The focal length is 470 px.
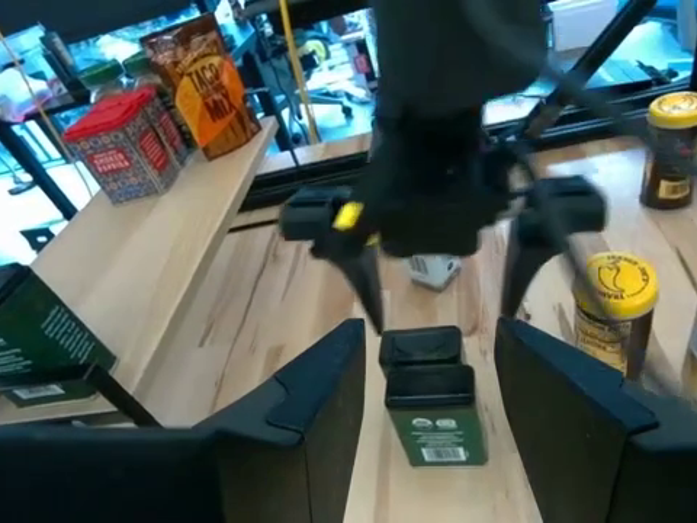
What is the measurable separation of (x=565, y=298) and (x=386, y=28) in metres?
0.34

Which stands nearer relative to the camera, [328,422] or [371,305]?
[328,422]

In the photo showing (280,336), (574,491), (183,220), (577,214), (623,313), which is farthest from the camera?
(280,336)

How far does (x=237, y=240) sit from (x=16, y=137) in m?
2.44

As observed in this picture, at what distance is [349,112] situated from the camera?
3064 mm

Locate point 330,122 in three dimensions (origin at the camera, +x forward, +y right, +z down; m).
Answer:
(3.015, -0.111, -0.880)

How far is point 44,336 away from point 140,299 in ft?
0.31

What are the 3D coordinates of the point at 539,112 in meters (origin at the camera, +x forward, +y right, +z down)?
(0.599, 0.250, -0.195)

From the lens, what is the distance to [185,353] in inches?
20.56

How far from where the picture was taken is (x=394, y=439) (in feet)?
1.20

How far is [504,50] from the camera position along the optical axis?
0.16 m

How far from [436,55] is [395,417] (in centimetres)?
22.4

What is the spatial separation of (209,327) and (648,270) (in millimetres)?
441

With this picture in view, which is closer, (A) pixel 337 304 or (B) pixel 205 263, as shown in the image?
(B) pixel 205 263

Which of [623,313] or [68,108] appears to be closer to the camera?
[623,313]

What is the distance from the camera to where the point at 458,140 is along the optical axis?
219 millimetres

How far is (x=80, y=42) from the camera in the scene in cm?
248.2

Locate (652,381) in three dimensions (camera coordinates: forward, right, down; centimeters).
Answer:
(33.4, 22.8, 9.0)

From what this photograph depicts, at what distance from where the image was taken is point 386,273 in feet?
1.72

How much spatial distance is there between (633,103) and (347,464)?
2.314 feet

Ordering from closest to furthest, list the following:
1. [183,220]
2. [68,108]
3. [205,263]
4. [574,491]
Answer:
1. [574,491]
2. [205,263]
3. [183,220]
4. [68,108]

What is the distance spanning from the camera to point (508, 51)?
15.8cm

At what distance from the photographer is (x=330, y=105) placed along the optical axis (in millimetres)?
3219
